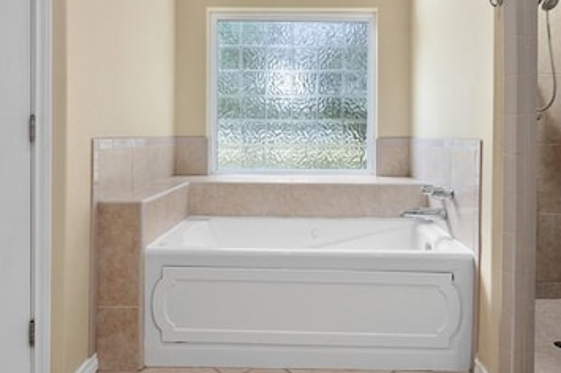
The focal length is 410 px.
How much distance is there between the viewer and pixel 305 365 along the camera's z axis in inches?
75.6

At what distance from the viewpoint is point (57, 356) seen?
170cm

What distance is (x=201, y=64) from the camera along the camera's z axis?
2.90 m

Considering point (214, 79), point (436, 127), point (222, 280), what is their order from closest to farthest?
point (222, 280) < point (436, 127) < point (214, 79)

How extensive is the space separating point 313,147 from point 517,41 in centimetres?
171

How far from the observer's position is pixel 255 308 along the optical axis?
192 centimetres

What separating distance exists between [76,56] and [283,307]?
137 centimetres

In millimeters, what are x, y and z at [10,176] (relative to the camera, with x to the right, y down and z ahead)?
(-949, -46, 1520)

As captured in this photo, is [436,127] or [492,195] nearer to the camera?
[492,195]

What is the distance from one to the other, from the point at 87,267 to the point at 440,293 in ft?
4.99

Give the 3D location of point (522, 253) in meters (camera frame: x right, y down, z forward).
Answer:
(0.93, 0.25, 1.55)

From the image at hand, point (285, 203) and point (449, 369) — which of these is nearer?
point (449, 369)

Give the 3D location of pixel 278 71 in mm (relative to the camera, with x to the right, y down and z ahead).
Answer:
(-5, -858, 2967)

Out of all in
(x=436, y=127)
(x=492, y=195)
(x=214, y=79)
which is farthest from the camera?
(x=214, y=79)

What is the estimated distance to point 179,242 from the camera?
2.19m

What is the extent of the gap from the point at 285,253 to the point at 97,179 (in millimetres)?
887

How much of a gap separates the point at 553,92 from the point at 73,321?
2.67 meters

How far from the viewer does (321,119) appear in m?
2.98

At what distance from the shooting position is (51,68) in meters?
1.54

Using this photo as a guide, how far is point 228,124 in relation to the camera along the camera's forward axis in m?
3.02

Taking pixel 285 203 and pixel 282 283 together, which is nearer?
pixel 282 283

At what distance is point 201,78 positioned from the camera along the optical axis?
2913 millimetres

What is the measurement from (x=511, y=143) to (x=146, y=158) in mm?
1877
